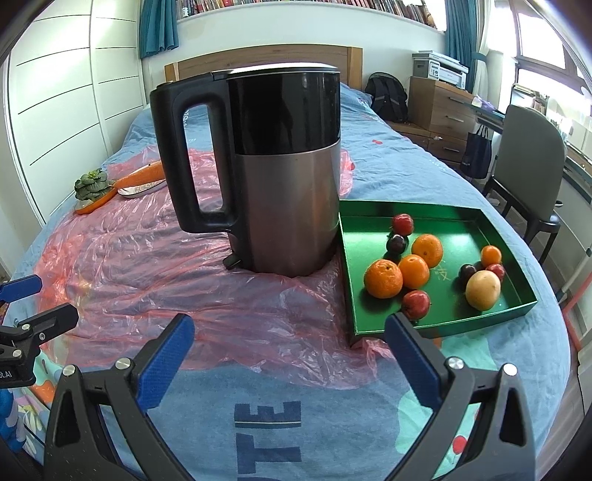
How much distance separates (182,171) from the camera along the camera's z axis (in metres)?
0.17

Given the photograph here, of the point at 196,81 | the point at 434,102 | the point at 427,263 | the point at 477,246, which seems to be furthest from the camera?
the point at 434,102

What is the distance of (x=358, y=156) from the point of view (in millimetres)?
568

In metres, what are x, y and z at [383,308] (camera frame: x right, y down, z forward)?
(0.108, 0.068, 0.238)

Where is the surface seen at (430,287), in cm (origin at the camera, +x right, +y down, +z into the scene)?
(18.1, 5.0, 24.9)

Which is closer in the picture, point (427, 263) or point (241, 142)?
point (241, 142)

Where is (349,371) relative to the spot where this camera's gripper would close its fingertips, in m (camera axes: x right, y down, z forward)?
(0.054, 0.075, 0.051)

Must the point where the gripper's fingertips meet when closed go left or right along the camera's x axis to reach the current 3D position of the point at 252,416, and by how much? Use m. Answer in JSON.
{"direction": "left", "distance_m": 0.034}

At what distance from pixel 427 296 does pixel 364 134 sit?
749 mm

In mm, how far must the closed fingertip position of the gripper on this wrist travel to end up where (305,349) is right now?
97

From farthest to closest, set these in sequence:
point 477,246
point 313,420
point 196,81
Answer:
point 477,246
point 313,420
point 196,81

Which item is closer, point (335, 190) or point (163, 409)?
point (163, 409)

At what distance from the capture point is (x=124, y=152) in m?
0.82

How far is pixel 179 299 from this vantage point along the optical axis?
0.25 m

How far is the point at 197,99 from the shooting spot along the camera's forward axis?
0.461ft

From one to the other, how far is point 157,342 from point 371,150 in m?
0.71

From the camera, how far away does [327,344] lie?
205mm

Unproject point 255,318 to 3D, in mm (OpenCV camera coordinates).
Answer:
(-35, 74, 231)

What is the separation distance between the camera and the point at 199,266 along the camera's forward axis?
0.948 ft

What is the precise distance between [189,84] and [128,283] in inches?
10.92

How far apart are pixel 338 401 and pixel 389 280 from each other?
13.3 cm

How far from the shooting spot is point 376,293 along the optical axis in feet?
0.77

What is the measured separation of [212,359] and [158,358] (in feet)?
0.47

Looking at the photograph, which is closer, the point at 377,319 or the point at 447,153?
the point at 377,319

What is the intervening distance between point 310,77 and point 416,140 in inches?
65.56

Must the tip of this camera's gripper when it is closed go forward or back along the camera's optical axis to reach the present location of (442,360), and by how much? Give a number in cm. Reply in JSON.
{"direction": "back", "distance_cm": 6.6}

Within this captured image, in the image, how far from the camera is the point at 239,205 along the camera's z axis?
22.9cm
